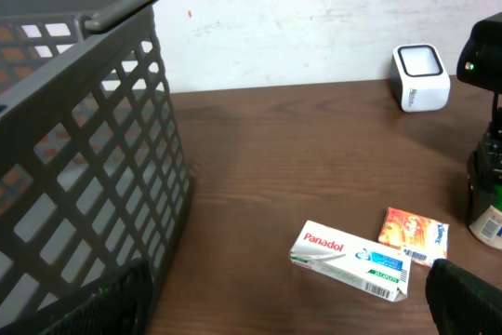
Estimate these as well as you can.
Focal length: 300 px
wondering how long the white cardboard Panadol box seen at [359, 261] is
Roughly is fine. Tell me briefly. It's 0.13 meters long.
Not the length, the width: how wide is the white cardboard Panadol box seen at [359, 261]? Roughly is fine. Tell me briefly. 0.05 meters, roughly.
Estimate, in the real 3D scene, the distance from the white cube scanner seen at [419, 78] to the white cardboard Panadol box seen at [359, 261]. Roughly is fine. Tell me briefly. 0.37 meters
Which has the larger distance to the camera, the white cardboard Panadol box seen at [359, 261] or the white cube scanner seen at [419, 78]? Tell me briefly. Probably the white cube scanner.
